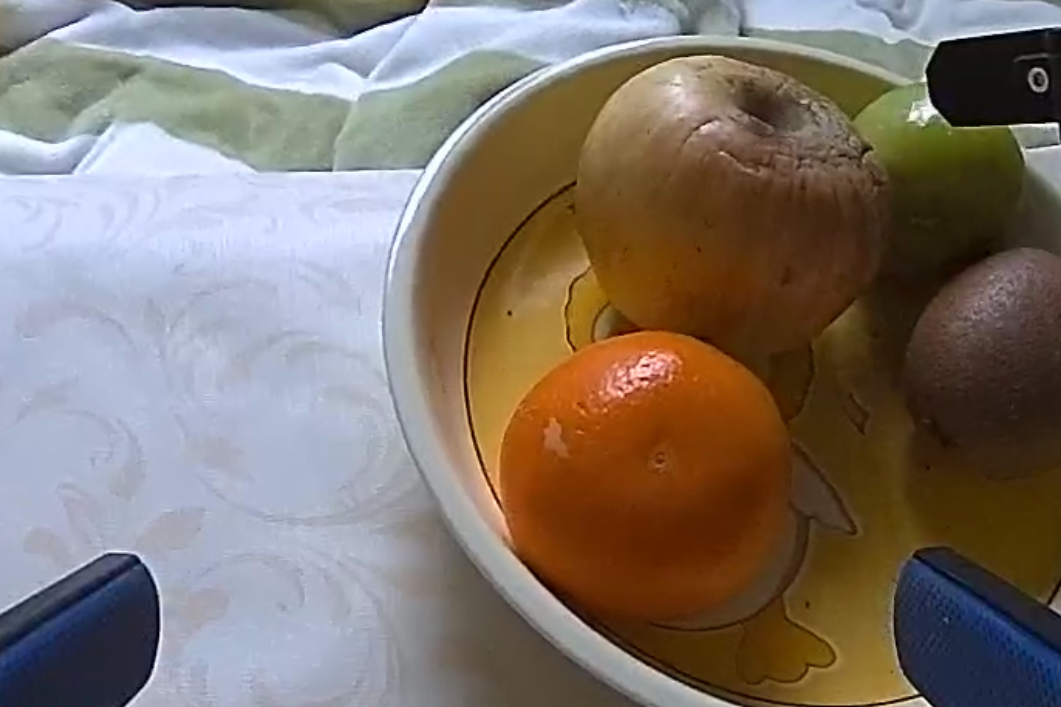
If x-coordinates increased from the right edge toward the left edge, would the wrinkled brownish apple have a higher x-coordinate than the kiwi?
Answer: yes
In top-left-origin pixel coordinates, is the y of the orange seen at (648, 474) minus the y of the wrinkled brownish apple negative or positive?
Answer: positive
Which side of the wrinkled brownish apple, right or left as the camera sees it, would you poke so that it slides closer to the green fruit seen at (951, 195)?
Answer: left
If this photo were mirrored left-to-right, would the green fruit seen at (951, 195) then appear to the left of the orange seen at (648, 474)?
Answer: yes
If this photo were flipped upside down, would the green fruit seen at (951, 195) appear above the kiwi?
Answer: no
